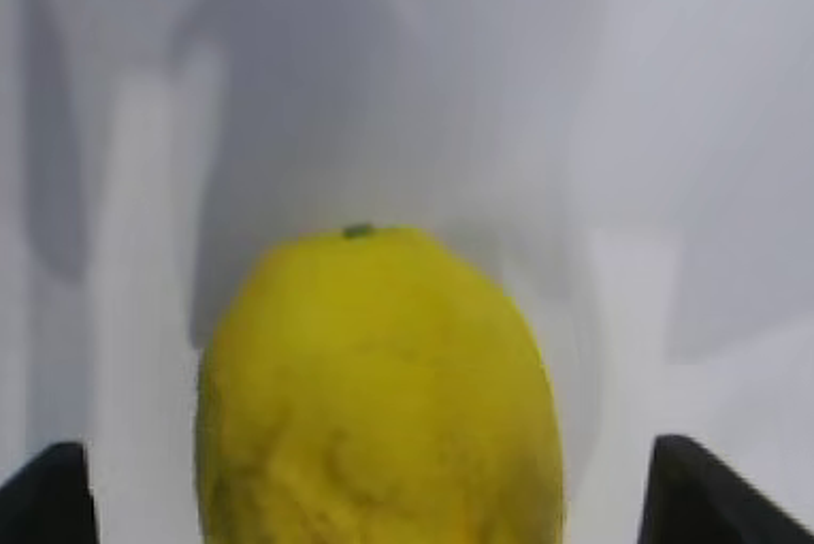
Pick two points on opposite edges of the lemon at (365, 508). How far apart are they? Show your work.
Actual span ≈ 4.5 cm
Opposite edges: (201, 508), (561, 508)
Apparent span = 561 - 201 = 360 px
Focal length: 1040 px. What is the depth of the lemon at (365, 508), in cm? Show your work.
Depth = focal length · actual span / apparent span = 1040 · 4.5 / 360 = 13.0 cm
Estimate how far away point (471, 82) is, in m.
0.15
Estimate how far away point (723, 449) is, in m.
0.16
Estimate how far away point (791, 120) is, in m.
0.15
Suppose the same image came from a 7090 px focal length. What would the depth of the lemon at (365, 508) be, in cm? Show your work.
Depth = focal length · actual span / apparent span = 7090 · 4.5 / 360 = 88.6 cm
